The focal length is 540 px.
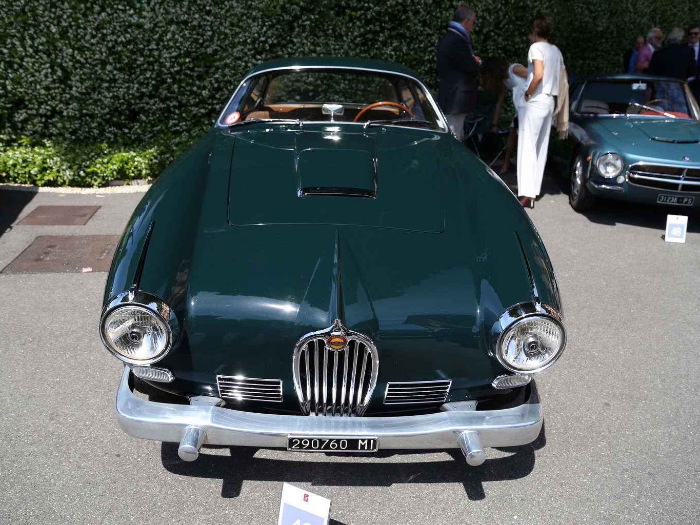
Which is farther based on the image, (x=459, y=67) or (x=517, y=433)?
(x=459, y=67)

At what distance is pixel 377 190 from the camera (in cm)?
272

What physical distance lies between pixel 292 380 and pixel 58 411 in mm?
1452

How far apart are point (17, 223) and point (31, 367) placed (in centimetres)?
274

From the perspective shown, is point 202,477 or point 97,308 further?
point 97,308

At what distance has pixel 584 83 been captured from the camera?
671 cm

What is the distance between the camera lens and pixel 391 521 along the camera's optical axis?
2.23 m

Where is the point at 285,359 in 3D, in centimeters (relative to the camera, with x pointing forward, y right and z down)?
(205, -25, 37)

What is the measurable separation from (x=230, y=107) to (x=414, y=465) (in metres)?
2.63

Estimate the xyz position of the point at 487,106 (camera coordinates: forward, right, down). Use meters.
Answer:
(7.52, 1.89, -2.16)

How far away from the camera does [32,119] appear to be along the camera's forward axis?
6664 millimetres

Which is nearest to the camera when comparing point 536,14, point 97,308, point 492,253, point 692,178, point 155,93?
point 492,253

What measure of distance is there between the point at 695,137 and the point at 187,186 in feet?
17.4

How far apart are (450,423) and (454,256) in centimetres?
70

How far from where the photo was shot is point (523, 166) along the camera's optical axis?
5.90 metres

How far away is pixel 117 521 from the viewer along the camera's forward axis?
215 cm

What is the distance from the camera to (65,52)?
6.52 m

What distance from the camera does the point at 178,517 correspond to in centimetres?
218

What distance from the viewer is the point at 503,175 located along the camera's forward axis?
7.35 metres

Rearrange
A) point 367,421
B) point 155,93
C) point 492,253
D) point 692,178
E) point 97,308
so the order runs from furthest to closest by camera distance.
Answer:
1. point 155,93
2. point 692,178
3. point 97,308
4. point 492,253
5. point 367,421

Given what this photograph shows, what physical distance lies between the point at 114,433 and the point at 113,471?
26 centimetres

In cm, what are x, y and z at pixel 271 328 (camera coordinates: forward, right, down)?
(202, -30, 25)

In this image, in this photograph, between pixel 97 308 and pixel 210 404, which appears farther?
pixel 97 308
